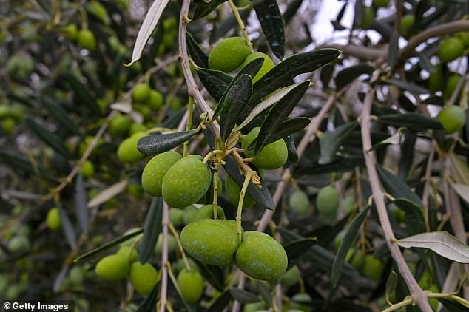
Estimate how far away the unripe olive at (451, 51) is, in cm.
48.5
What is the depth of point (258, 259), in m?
0.240
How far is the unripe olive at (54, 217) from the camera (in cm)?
62.3
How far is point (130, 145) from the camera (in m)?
0.418
